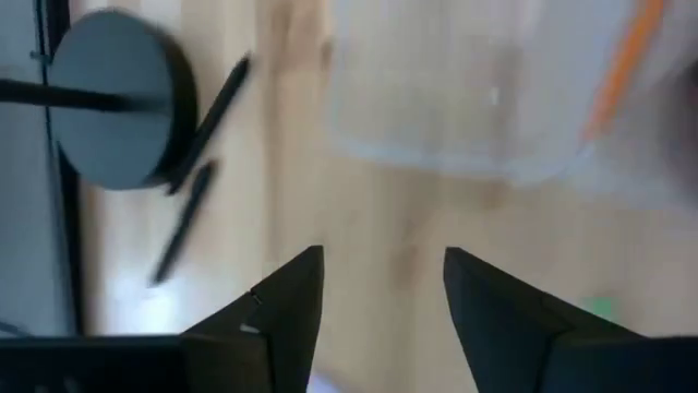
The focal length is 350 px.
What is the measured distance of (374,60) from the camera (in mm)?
249

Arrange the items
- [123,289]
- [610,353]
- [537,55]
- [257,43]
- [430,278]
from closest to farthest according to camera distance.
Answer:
[610,353]
[537,55]
[430,278]
[257,43]
[123,289]

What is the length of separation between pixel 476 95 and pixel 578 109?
0.06 m

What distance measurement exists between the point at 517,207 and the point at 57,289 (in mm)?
475

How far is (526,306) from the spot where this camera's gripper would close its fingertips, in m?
0.05

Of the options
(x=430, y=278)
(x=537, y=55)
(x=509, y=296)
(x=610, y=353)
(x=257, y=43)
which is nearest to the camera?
(x=610, y=353)

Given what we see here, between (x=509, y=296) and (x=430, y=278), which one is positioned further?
(x=430, y=278)

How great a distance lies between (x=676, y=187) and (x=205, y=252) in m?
0.34

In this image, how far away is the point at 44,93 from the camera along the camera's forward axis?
0.25m

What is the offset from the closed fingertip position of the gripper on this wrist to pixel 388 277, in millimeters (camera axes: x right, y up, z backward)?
(17, -38, -151)

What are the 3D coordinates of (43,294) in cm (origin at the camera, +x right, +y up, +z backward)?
(-35.3, -10.7, -39.9)

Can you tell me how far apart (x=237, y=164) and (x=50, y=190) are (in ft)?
0.77

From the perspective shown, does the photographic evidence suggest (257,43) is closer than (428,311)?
No

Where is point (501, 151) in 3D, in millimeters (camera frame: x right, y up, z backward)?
(95, 32, -225)

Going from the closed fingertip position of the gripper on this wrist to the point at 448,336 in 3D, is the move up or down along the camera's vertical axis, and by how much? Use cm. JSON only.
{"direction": "down", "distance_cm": 7.7}

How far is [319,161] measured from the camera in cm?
27.2

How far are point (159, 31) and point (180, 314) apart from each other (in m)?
0.26

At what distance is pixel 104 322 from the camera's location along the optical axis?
15.16 inches

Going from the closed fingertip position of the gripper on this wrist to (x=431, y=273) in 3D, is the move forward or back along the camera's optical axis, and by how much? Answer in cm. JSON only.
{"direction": "forward", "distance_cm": 13.9}

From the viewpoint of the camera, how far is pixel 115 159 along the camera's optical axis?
0.32 meters

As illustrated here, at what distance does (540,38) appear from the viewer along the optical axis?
211 mm

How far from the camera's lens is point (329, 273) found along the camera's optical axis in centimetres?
27.7

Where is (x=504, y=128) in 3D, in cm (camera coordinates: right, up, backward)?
(9.7, 4.6, -22.3)

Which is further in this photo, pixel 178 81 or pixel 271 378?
pixel 178 81

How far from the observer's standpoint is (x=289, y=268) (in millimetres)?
89

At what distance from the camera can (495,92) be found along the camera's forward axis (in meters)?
0.22

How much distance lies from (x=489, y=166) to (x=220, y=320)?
0.672 feet
